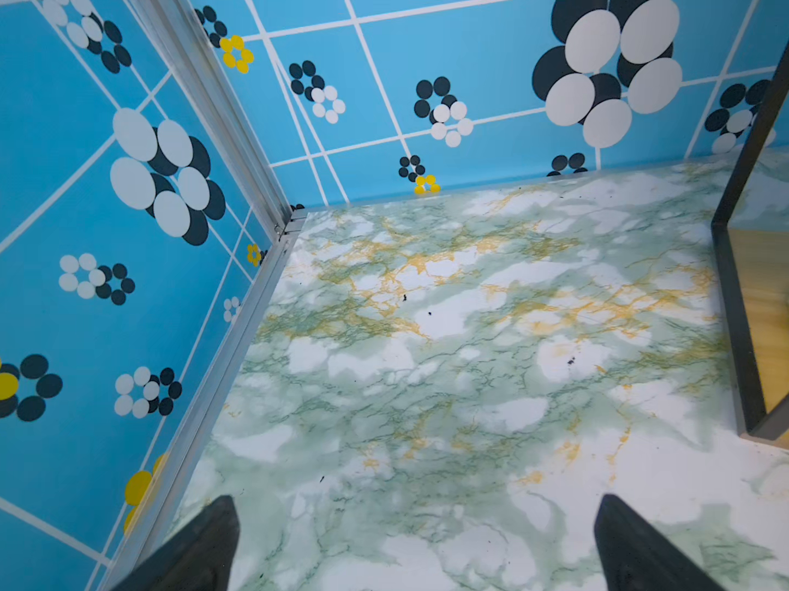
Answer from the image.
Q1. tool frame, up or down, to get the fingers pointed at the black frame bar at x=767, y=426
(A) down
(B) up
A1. A

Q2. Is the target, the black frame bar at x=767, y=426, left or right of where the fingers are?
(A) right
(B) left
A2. A

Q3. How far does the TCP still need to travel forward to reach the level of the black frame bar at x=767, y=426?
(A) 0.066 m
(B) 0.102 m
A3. B

